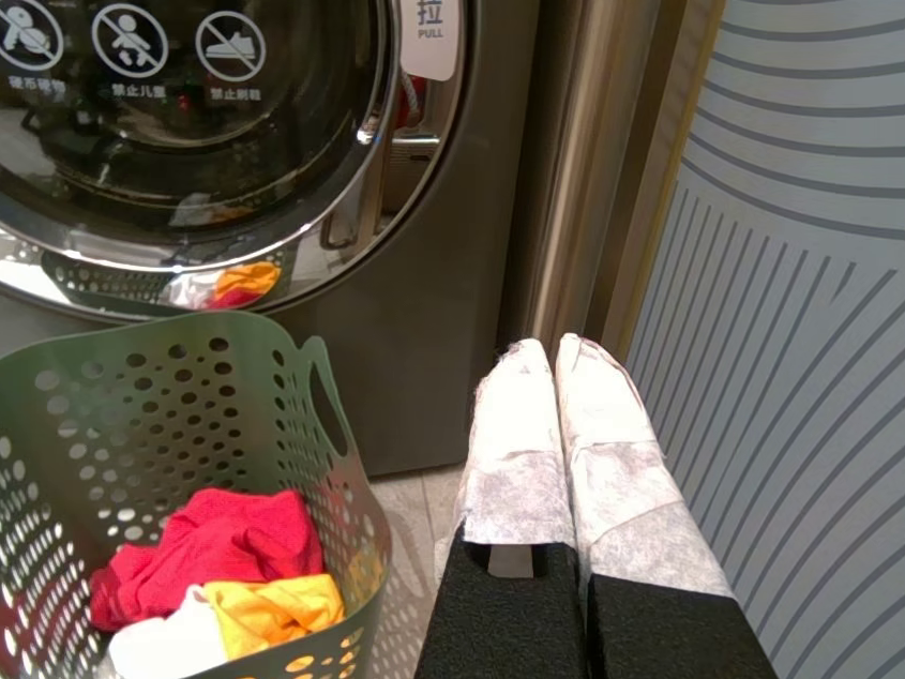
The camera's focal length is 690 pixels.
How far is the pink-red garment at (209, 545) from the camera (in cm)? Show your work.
Physical size ≈ 23.7 cm
Edges: (91, 579), (308, 518)
Size in the image = √((308 - 91)² + (579 - 518)²) = 225 px
Depth = focal length · physical size / size in the image = 690 · 23.7 / 225 = 72.7 cm
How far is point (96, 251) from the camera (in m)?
0.629
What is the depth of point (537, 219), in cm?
77.3
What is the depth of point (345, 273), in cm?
70.4
